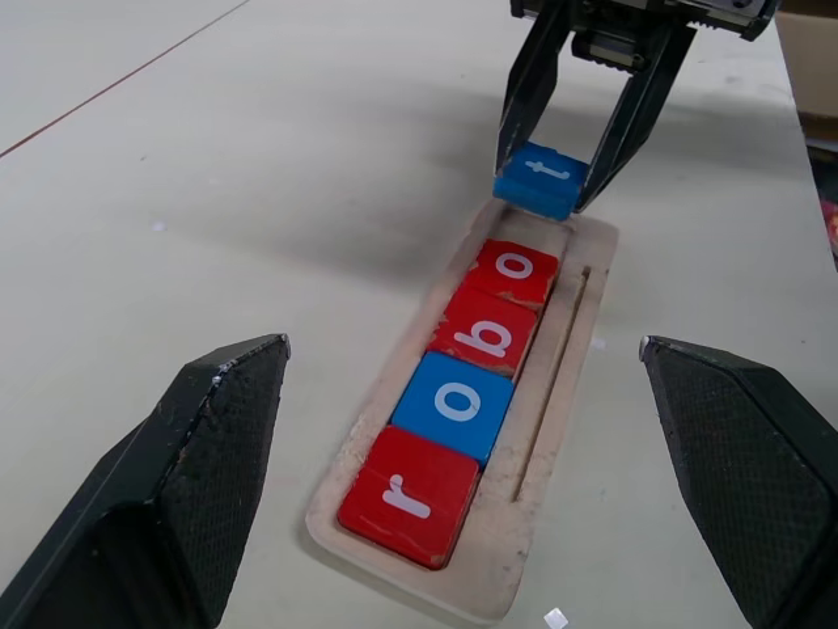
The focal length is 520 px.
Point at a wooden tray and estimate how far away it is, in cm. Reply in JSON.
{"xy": [475, 586], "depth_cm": 13.0}
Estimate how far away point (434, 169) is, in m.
0.250
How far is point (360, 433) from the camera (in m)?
0.156
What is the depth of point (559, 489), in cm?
15.1
